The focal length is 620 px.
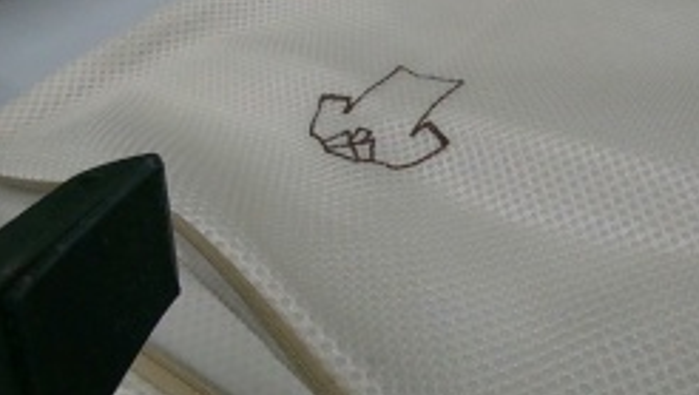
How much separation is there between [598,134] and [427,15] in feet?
0.382

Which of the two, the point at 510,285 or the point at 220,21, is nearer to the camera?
the point at 510,285

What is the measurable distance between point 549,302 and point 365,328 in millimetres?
57

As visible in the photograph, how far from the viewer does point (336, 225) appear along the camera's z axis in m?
0.217

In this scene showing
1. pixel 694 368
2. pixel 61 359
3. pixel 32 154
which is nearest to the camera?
pixel 61 359

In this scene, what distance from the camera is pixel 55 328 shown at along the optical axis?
0.068 metres

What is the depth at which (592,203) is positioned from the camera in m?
0.214

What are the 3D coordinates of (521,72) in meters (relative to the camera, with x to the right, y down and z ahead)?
(0.078, -0.056, 0.270)

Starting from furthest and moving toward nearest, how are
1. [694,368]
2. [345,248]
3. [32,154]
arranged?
[32,154]
[345,248]
[694,368]

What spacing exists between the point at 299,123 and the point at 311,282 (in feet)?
0.275

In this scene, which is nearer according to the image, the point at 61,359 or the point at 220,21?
the point at 61,359

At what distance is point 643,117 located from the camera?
242 mm

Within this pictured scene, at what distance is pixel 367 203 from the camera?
0.225 metres

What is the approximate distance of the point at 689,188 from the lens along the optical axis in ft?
0.700

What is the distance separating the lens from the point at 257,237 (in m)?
0.209

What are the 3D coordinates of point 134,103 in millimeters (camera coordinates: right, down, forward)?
(-94, -42, 282)

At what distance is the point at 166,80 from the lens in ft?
0.965

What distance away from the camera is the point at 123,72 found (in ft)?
0.983

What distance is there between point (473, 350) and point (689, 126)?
0.137m

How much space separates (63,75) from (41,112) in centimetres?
2.5

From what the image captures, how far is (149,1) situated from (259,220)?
0.205 m

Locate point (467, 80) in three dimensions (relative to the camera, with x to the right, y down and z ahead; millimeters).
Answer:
(53, -52, 269)

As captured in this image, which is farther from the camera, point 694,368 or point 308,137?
point 308,137
